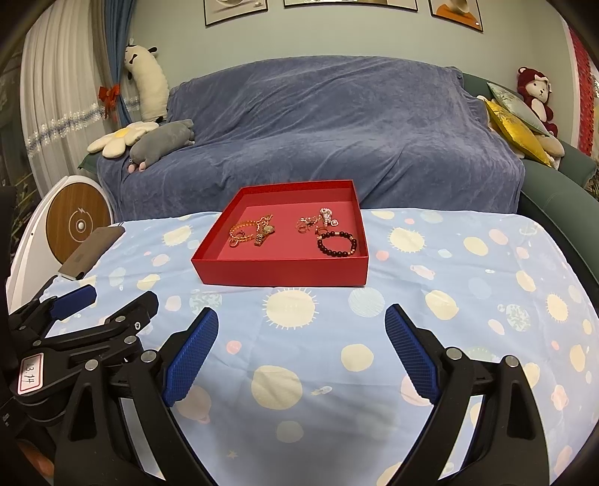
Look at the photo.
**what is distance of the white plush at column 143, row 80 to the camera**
~117.4 centimetres

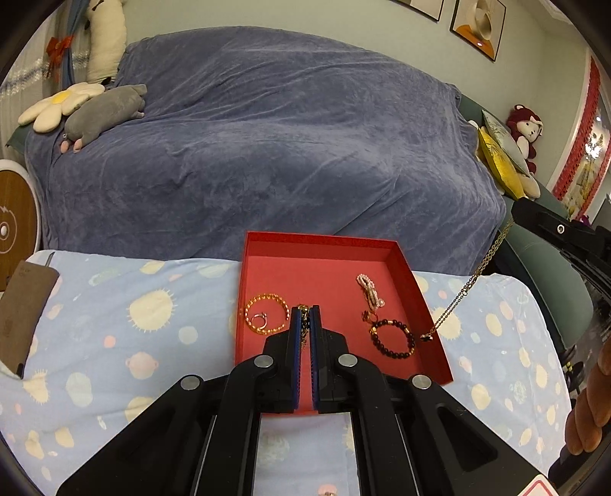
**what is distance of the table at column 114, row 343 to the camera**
~20.7 centimetres

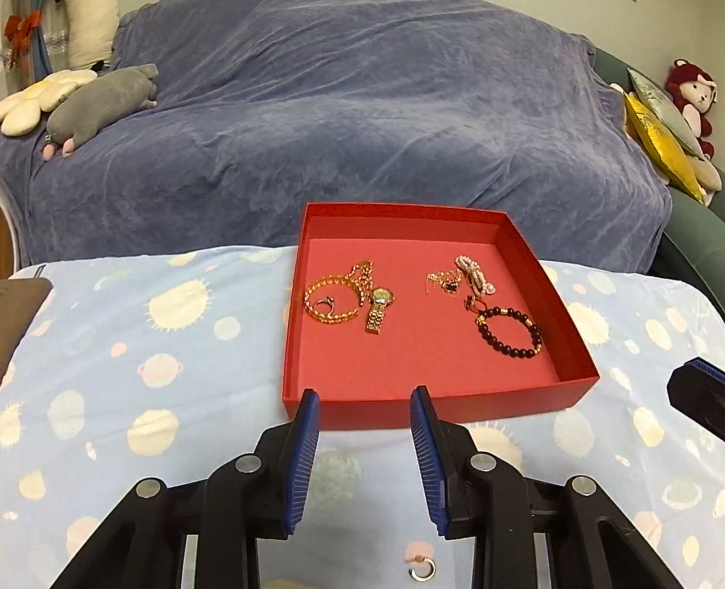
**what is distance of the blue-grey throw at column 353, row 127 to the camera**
~72.3 centimetres

